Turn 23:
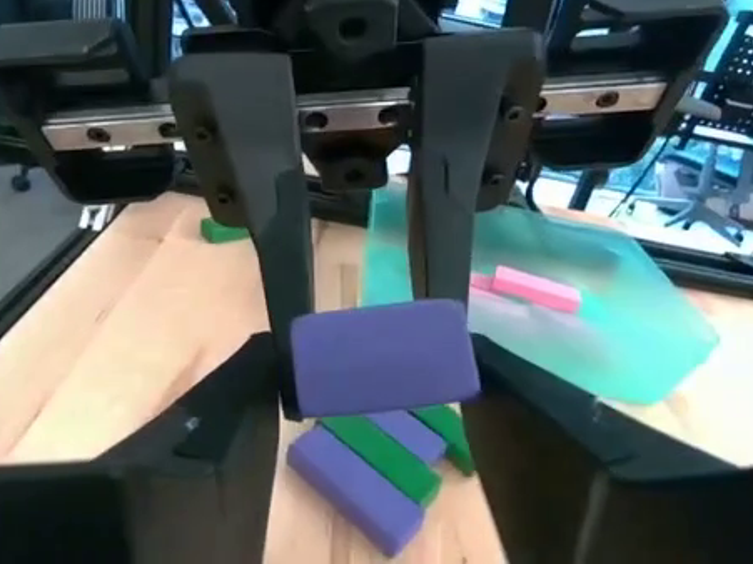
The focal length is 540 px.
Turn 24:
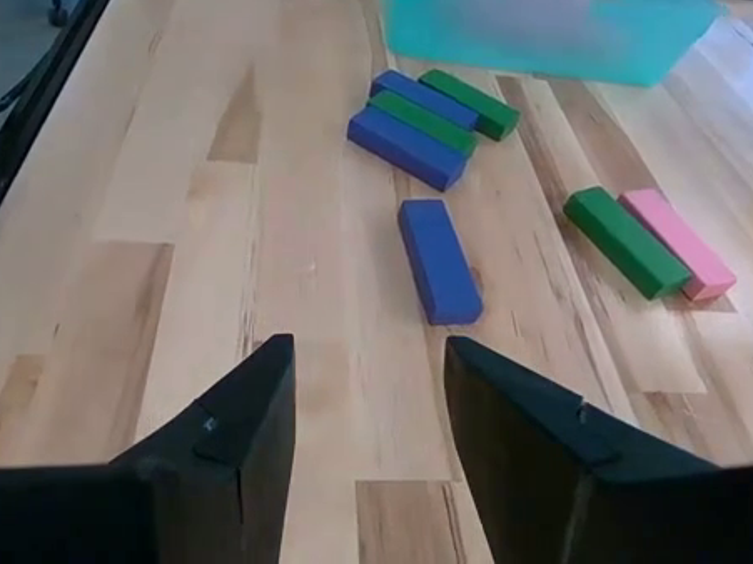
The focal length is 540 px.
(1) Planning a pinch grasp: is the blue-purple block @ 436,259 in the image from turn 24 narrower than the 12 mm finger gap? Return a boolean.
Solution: false
